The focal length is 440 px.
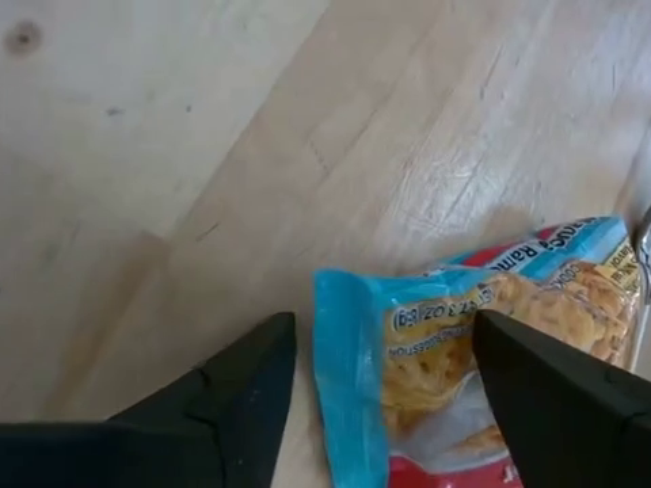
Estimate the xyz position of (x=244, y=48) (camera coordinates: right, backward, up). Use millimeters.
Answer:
(-17, -92, 41)

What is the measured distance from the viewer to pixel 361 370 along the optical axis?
10.0 centimetres

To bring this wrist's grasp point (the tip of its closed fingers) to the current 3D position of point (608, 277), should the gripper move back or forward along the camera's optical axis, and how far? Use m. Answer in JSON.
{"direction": "forward", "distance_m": 0.028}

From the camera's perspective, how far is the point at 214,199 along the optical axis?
9.4cm

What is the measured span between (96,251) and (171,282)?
0.02 meters

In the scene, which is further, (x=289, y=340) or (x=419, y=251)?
(x=419, y=251)

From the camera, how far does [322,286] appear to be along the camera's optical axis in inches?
3.68

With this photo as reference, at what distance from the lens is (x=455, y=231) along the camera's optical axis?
0.15 m

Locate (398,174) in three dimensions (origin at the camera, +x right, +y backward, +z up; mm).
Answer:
(21, -125, 20)

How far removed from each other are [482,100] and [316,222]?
75 mm

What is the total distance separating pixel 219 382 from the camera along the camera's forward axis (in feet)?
0.23

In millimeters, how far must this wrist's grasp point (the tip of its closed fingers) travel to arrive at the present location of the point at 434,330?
15

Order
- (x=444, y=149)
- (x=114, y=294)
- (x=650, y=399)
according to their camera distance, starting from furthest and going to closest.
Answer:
1. (x=444, y=149)
2. (x=114, y=294)
3. (x=650, y=399)

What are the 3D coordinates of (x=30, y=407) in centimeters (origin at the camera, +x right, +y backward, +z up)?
(-5.3, -8.0, -3.0)

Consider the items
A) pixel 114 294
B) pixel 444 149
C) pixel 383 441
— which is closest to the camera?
pixel 114 294

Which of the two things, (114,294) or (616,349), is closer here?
(114,294)

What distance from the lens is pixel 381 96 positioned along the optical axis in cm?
11.7

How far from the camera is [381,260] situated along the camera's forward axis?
0.13m

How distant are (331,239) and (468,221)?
0.06 metres

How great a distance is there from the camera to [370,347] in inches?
3.80

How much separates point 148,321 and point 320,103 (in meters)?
0.06

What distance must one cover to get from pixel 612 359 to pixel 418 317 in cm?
6.9

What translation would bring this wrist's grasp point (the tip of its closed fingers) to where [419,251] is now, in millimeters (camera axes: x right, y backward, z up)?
(16, -29, 18)

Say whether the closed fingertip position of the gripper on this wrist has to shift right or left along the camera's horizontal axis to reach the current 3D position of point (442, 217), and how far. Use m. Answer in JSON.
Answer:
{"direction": "right", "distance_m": 0.024}

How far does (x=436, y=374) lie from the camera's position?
100 mm

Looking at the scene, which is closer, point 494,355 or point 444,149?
point 494,355

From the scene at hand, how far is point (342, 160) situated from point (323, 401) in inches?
2.39
